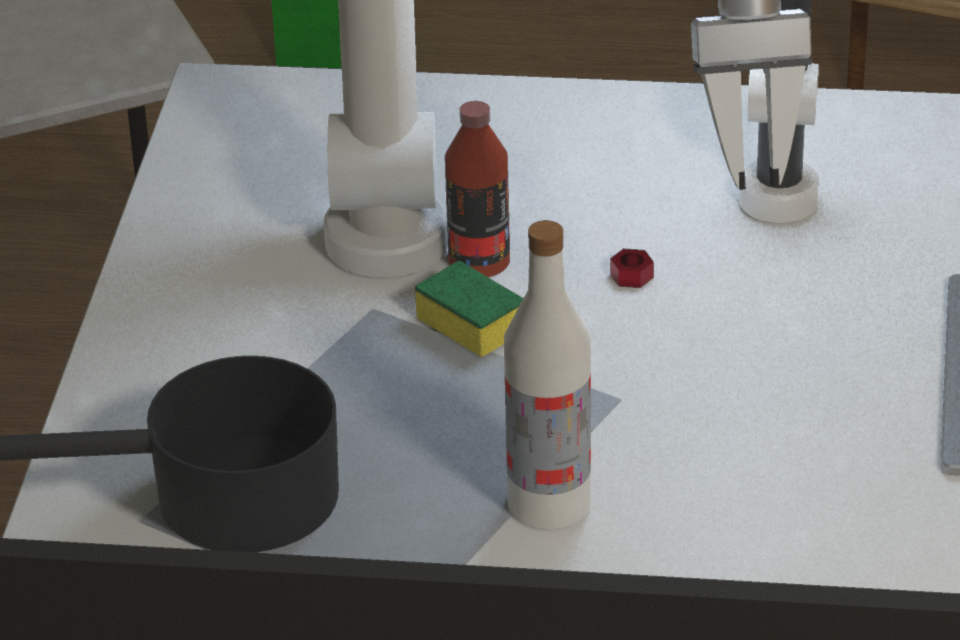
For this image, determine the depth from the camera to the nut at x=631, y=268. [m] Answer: 2.95m
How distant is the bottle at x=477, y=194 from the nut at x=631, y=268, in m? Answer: 0.17m
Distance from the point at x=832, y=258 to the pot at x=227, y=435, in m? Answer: 0.66m
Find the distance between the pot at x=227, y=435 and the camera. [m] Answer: 2.76m
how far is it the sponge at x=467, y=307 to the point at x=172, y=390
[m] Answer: 0.33m
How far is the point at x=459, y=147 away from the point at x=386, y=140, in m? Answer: 0.07m
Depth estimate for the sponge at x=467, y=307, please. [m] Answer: 2.86m
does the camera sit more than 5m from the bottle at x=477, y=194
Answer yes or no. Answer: no
